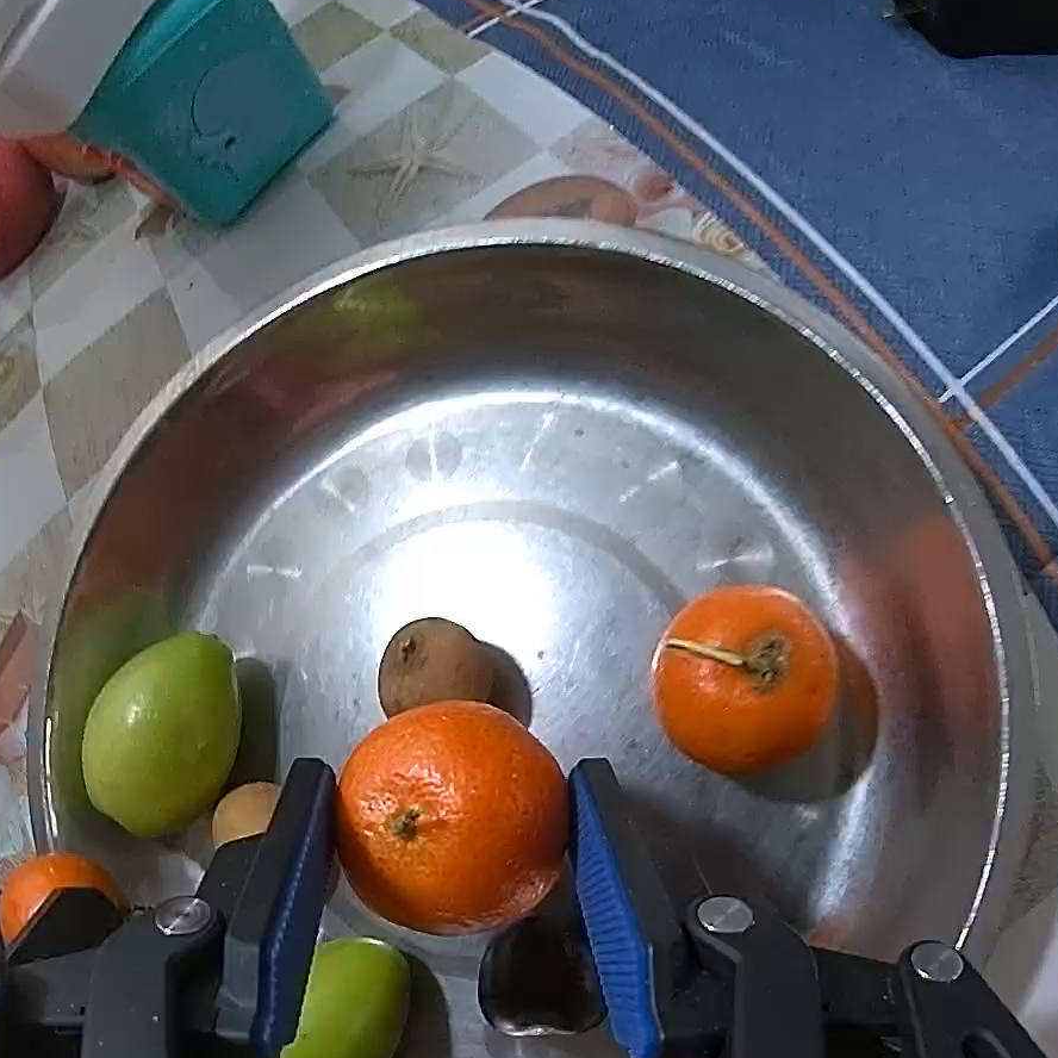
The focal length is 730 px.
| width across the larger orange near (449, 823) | 1.4 in. |
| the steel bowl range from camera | 7.0 in. |
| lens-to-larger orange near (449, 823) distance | 4.1 in. |
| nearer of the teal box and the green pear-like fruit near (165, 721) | The green pear-like fruit. |
